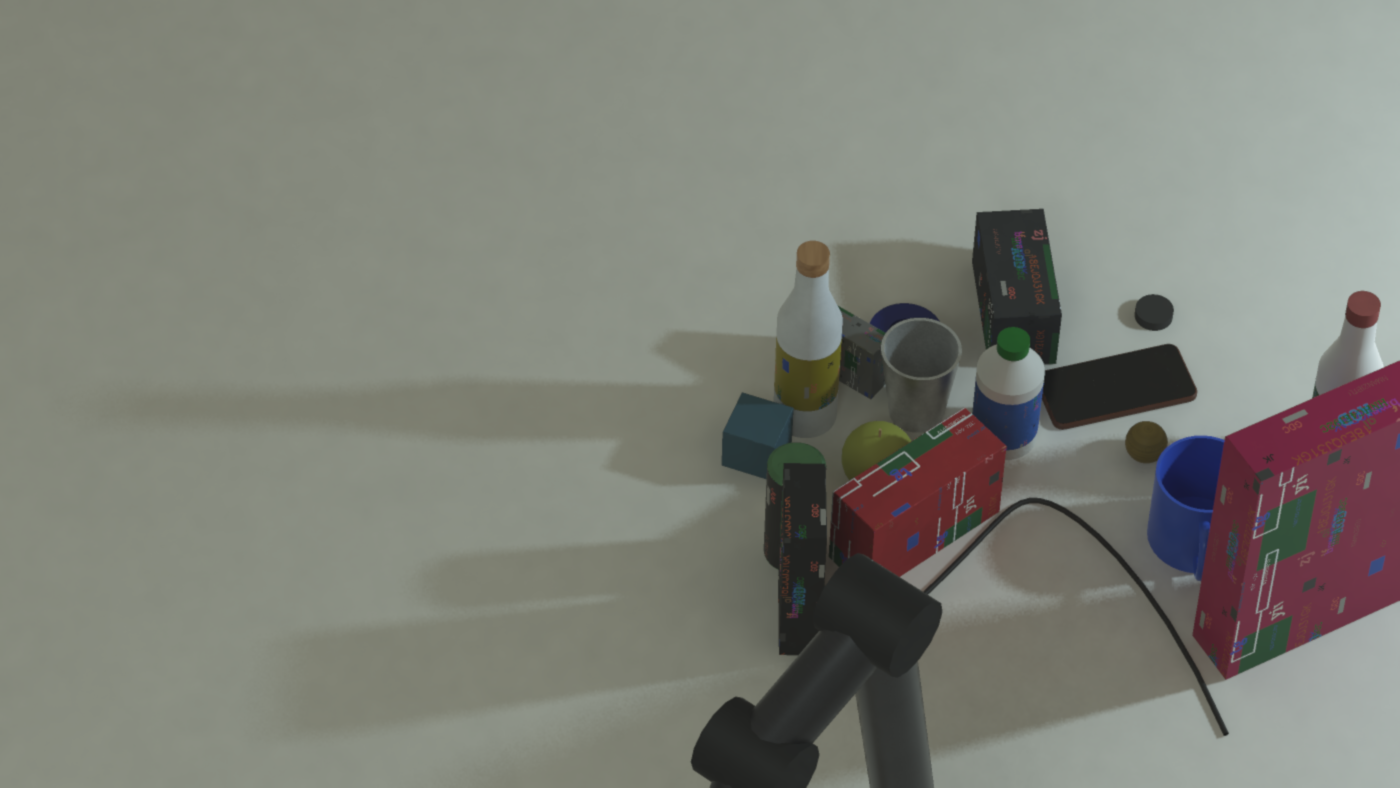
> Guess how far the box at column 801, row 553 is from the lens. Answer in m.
4.06
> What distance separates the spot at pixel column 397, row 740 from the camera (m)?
4.12
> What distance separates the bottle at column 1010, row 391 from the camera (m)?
4.25
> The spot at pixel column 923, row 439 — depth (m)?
4.22
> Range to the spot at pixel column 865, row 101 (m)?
4.61
